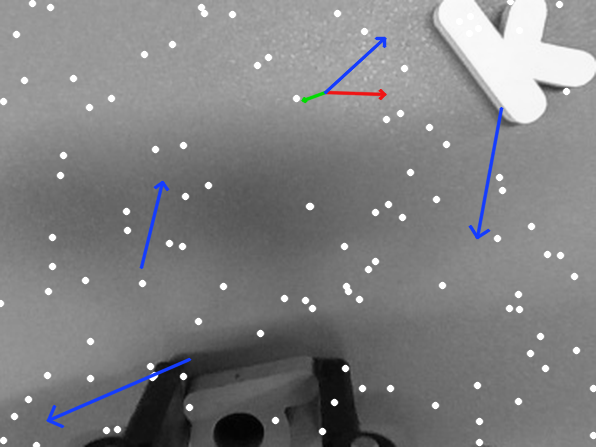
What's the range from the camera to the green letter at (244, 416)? It's 157 mm away.
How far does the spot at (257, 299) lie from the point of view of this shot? Looks like 156 mm.
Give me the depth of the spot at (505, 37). Estimated at 136 mm.
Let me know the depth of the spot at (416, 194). The camera is 151 mm from the spot at (416, 194).
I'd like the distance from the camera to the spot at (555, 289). 153 mm from the camera.
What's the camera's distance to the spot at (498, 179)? That's 149 mm.
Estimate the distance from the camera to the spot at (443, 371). Roughly 158 mm from the viewpoint.
